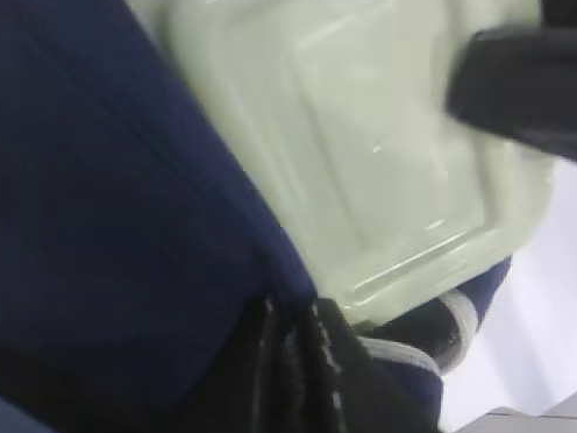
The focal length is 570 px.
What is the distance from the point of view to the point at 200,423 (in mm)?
81

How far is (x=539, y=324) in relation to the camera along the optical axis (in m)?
0.510

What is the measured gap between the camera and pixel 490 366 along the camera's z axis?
1.496ft

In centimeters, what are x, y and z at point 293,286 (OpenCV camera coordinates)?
(0.1, 1.5, 12.3)

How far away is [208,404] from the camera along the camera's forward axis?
86 mm

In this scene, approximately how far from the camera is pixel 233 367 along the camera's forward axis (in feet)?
0.317

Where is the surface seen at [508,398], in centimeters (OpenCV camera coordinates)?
(17.3, 14.2, 46.3)

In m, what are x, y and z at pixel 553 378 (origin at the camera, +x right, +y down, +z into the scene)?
(0.227, 0.139, 0.506)

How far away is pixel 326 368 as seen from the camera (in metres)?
0.096

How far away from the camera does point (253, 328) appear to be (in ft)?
0.368

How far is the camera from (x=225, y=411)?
84 millimetres

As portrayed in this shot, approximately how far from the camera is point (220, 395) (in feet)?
0.291
